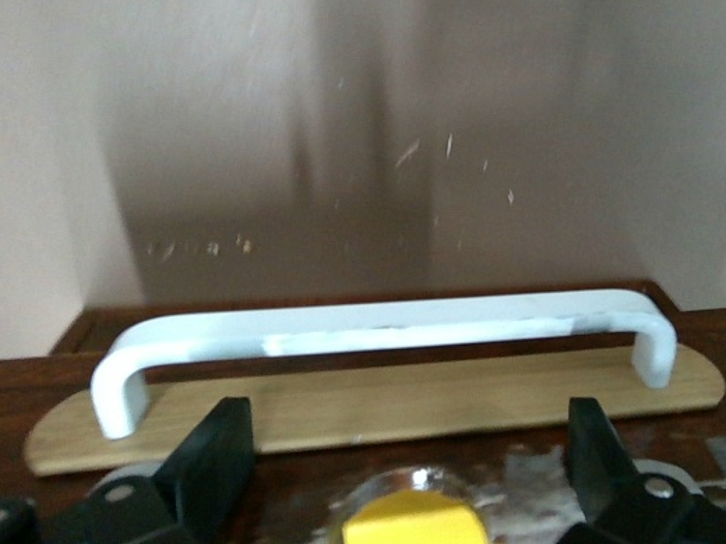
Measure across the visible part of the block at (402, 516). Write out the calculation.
Physical size ≈ 3.0 cm
Edge pixels: (352, 516), (478, 516)
Size in pixels = 478 - 352 = 126 px
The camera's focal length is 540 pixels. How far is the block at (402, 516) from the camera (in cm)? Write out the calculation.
Depth = focal length × physical size / size in pixels = 540 × 3.0 / 126 = 12.9 cm
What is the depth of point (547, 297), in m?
0.172
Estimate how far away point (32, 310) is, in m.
0.299
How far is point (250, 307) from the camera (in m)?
0.317
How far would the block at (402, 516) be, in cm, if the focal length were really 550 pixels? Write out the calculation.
Depth = focal length × physical size / size in pixels = 550 × 3.0 / 126 = 13.1 cm
